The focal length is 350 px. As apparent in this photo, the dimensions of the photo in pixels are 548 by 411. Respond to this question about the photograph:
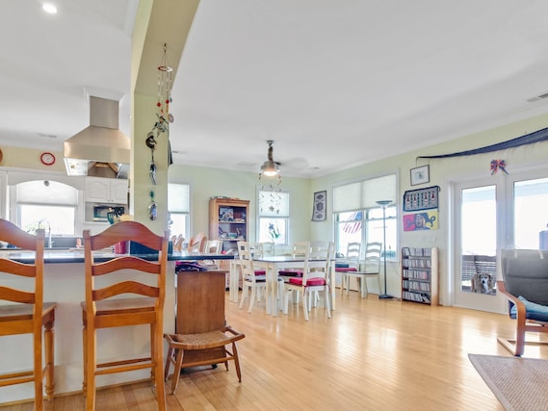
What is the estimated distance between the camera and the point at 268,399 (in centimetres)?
228

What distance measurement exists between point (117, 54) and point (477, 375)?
399 centimetres

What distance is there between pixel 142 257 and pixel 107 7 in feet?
6.02

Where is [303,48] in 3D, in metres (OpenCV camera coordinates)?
(0.26, -1.38, 3.09)

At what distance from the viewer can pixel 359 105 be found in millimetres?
4408

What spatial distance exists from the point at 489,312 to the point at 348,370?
11.0 feet

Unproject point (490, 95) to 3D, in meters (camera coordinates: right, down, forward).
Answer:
(2.52, -1.27, 4.04)

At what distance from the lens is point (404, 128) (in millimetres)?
5319

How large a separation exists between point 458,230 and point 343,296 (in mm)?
2279

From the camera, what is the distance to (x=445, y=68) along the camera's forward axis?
339 cm

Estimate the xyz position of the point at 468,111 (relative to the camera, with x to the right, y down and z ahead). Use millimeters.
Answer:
(2536, -1230, 4546)

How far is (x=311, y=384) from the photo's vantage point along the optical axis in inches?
98.9

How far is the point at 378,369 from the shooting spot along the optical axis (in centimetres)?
279

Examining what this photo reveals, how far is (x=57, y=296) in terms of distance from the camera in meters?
2.38

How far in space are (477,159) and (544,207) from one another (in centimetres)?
114

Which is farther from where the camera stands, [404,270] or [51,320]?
[404,270]

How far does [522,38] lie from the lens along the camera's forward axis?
2.86 metres

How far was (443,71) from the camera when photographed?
345 centimetres

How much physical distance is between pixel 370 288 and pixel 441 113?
3.74m

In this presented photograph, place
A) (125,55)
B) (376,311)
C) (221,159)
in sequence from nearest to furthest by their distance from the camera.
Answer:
(125,55) < (376,311) < (221,159)

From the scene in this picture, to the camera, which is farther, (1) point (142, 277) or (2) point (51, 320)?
(1) point (142, 277)

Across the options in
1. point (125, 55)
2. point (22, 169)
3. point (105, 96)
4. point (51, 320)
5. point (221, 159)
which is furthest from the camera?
point (221, 159)

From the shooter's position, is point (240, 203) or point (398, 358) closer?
point (398, 358)
